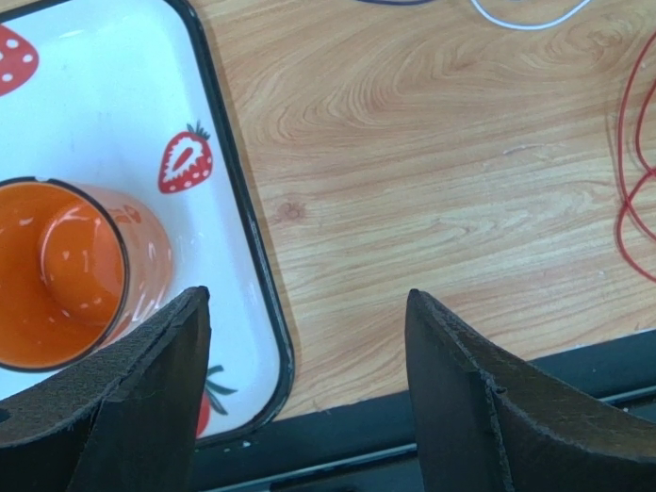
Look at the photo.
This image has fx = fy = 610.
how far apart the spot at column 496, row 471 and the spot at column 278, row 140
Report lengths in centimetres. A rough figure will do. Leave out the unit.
29

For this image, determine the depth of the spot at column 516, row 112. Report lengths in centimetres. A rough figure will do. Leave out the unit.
35

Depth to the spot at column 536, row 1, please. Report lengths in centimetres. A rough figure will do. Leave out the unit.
34

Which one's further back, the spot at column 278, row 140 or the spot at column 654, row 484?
spot at column 278, row 140

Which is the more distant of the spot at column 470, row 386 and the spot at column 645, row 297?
spot at column 645, row 297

